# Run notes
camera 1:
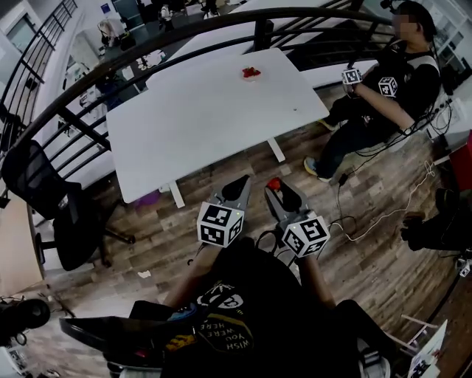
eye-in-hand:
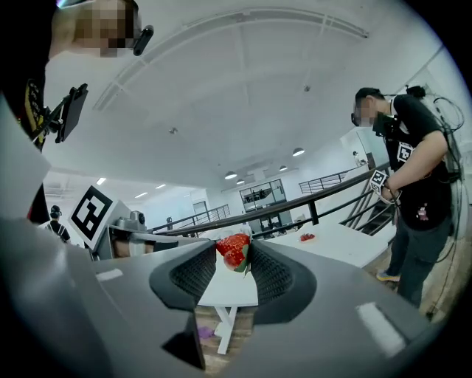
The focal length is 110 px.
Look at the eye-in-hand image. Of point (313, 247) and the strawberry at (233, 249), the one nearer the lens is the strawberry at (233, 249).
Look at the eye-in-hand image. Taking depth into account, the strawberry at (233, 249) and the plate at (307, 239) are 825 millimetres apart.
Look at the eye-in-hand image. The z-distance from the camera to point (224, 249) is 93 millimetres.
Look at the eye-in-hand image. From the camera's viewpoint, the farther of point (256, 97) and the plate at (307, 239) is point (256, 97).
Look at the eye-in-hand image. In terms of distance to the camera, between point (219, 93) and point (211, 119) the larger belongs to point (211, 119).
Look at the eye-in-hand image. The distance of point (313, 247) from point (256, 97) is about 3561 millimetres.
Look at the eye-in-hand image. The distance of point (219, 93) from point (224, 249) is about 3211 millimetres.
